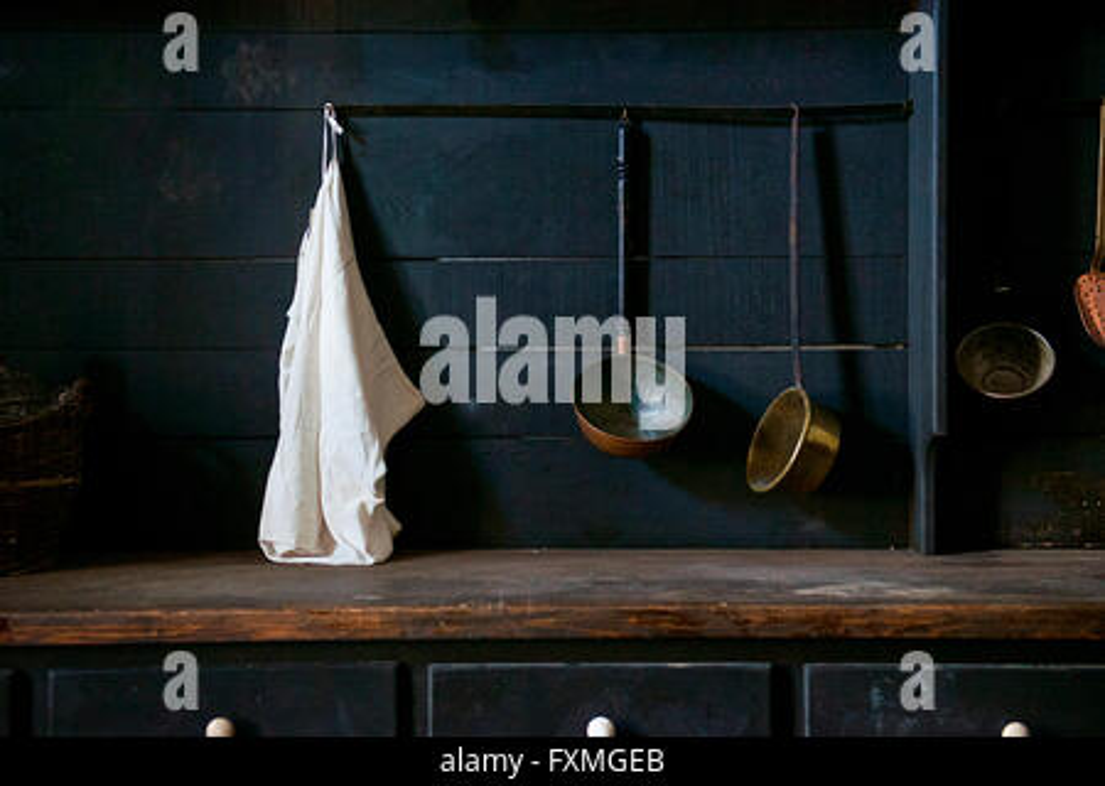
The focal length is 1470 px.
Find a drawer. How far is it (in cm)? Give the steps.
Pixel: (227, 698)
Edge pixels: (47, 703), (394, 698)
Span in pixels = √((394 - 47)² + (703 - 698)²) = 347 px
Real span ≈ 40.7 cm
Depth = focal length × real span / span in pixels = 1470 × 40.7 / 347 = 172.4 cm
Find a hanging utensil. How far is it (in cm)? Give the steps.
Pixel: (791, 411)
Edge pixels: (791, 490), (796, 106)
Span in pixels = √((796 - 791)² + (490 - 106)²) = 384 px
Real span ≈ 54.0 cm
Depth = focal length × real span / span in pixels = 1470 × 54.0 / 384 = 206.7 cm
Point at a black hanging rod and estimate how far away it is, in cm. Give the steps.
Pixel: (632, 111)
Edge pixels: (337, 106), (912, 111)
Span in pixels = √((912 - 337)² + (111 - 106)²) = 575 px
Real span ≈ 81.8 cm
Depth = focal length × real span / span in pixels = 1470 × 81.8 / 575 = 209.1 cm
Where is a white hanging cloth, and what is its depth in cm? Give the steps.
Pixel: (332, 399)
Edge pixels: (332, 109), (332, 561)
Span in pixels = 561 - 109 = 452 px
Real span ≈ 61.6 cm
Depth = focal length × real span / span in pixels = 1470 × 61.6 / 452 = 200.3 cm
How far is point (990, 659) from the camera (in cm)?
173.2
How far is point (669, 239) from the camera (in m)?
2.103
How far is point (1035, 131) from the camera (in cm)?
207.5
